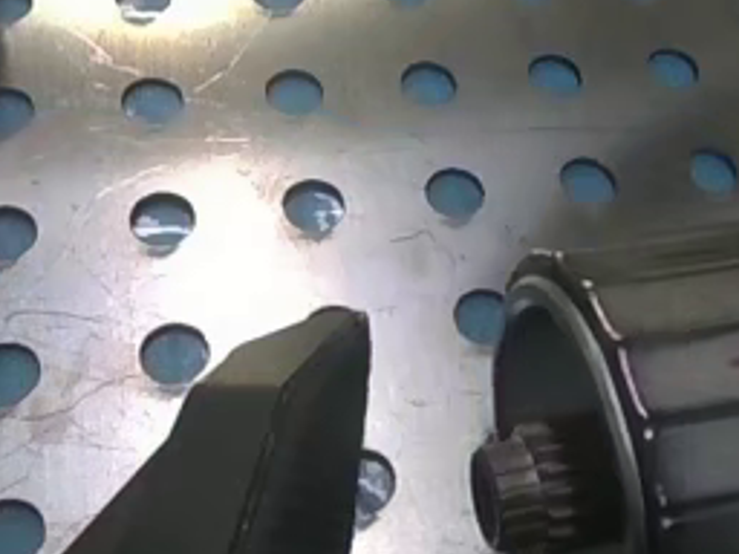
- Between the spot at (142, 523) and the spot at (64, 416), which is further from where the shot was taken?
- The spot at (64, 416).
- Is the spot at (154, 313) nearer to the camera than the roller at (723, 454), or the other way round?
- The roller at (723, 454).
- what depth is the spot at (492, 125) at
Answer in metres.
- 0.125 metres.
- is the spot at (425, 21) further away than 0.091 metres from cam
- Yes.
